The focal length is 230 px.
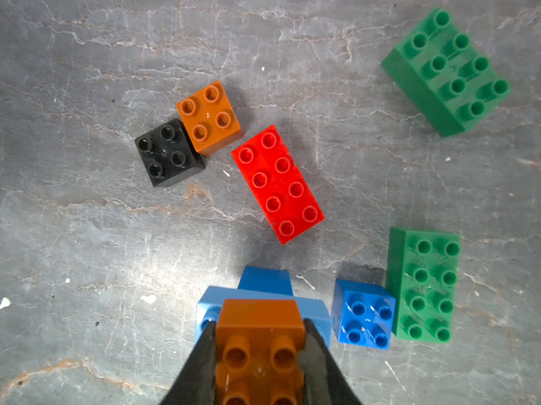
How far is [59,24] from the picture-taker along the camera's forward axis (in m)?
0.156

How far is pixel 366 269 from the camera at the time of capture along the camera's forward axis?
0.537ft

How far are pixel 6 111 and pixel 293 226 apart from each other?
0.742 ft

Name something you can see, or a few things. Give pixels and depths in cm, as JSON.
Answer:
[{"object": "red brick", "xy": [276, 184], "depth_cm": 14.1}, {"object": "green brick", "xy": [425, 284], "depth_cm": 14.4}, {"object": "black brick", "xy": [165, 154], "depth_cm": 14.0}, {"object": "blue brick", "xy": [263, 278], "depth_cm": 14.6}, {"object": "blue square", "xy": [364, 314], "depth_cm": 14.0}]

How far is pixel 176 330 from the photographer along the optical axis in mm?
166

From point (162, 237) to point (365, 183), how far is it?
0.150m

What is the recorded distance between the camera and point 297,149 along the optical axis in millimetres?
159

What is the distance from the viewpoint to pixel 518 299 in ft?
0.538

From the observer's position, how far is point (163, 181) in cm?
14.2

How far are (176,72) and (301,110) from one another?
92mm

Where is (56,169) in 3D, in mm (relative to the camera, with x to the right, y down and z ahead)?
(-160, -23, 161)

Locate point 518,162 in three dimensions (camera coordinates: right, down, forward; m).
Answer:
(0.163, -0.025, 0.159)

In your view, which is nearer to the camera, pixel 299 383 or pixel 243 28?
pixel 299 383

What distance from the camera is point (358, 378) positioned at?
0.168 m

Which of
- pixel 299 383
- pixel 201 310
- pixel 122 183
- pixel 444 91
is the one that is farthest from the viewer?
pixel 122 183

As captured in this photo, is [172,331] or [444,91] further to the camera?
[172,331]

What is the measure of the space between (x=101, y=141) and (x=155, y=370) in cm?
16.5

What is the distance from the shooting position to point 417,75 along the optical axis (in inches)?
5.48
